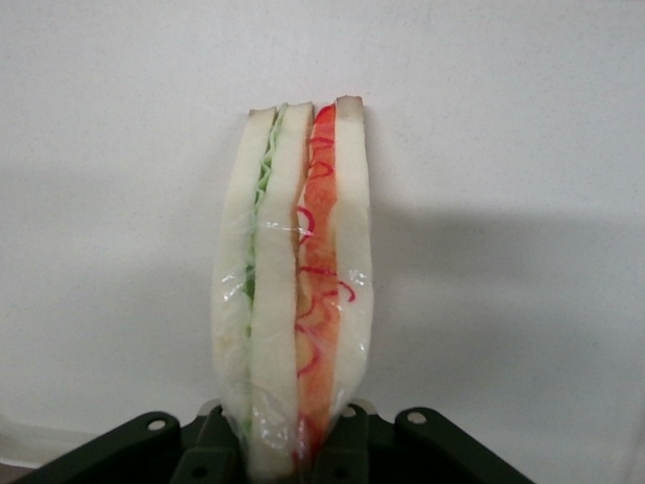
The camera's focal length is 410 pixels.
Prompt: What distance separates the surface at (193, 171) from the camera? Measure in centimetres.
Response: The camera is 18.9 centimetres from the surface at (193, 171).

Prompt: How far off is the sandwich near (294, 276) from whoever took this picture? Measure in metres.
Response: The sandwich near (294, 276) sits about 0.119 metres away.

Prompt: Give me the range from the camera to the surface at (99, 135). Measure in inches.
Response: Somewhere near 7.4 inches.

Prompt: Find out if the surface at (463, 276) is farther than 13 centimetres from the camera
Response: Yes.

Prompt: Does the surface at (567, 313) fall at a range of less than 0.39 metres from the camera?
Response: Yes.

